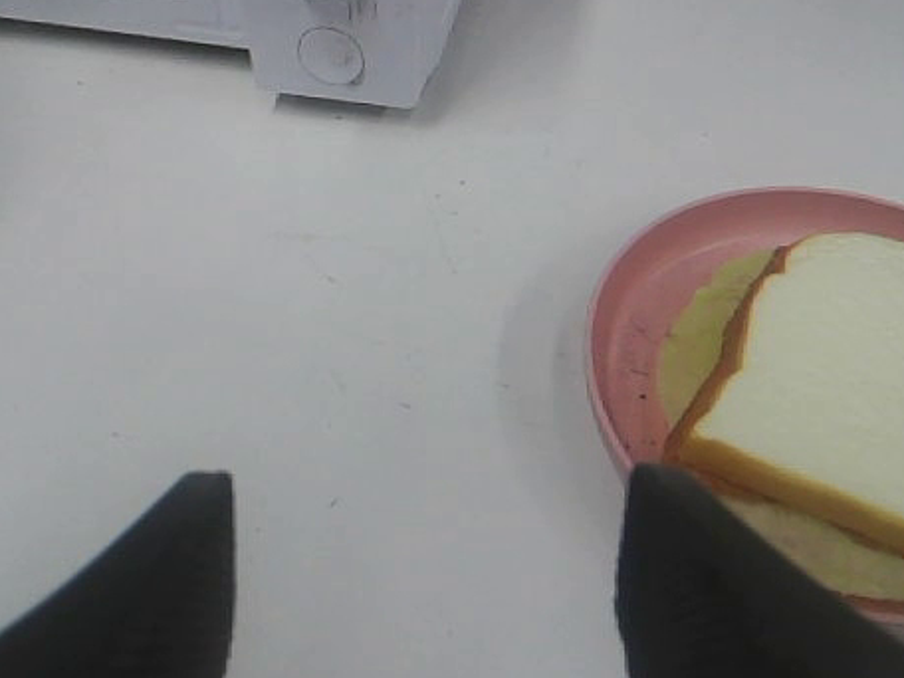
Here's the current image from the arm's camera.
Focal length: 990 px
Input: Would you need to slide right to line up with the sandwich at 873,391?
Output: yes
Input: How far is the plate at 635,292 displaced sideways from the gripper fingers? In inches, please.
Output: right: 4.0 inches
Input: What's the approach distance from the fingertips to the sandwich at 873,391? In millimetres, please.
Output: ~226 millimetres
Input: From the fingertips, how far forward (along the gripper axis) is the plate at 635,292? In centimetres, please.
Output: ~31.7 centimetres
